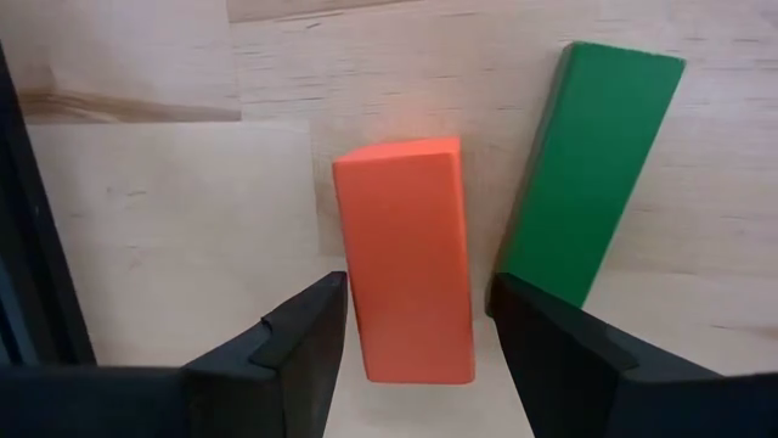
If you number the objects in this photo along a horizontal line so that the orange-red bar gets a smaller number than the green block at (597, 170), do you start counting from the right or left?

left

If the green block at (597, 170) is struck on the side facing toward the orange-red bar, which way does it get knocked from the camera's view, left or right?

right

